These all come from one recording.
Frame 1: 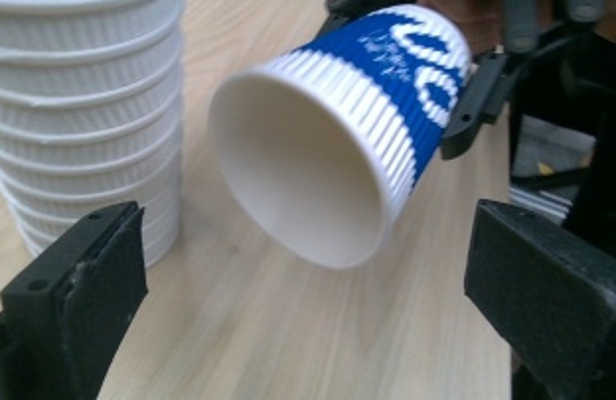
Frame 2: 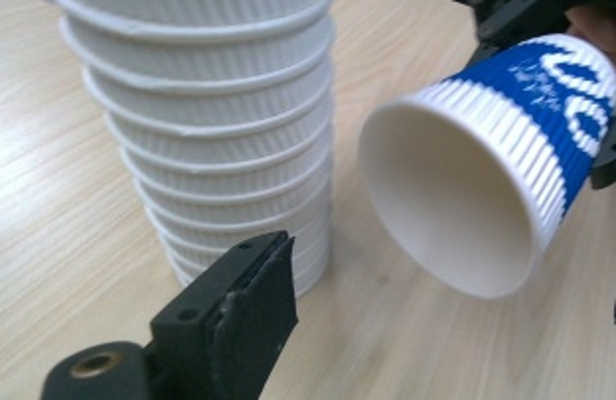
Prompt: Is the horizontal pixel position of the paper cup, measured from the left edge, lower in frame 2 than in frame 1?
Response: no

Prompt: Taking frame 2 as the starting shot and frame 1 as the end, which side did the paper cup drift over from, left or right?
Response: right

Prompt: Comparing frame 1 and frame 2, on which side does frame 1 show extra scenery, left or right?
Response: right

